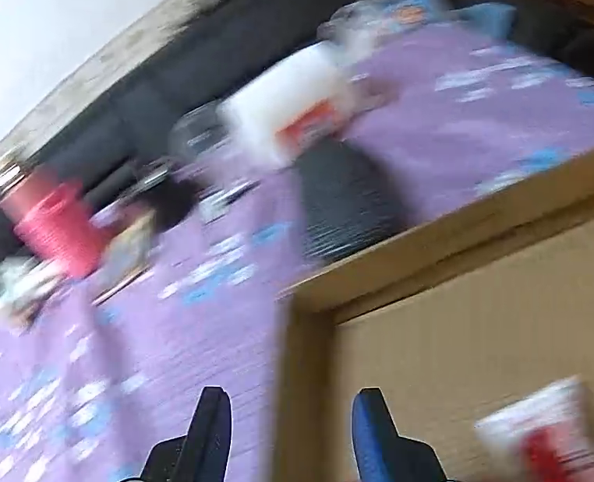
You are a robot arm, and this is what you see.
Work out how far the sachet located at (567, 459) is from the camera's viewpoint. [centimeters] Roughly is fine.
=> Around 13 centimeters.
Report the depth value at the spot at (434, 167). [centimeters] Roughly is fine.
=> Around 33 centimeters.
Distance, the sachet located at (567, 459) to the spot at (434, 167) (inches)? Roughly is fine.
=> Around 9 inches.
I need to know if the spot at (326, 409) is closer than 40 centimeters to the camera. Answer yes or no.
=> Yes.
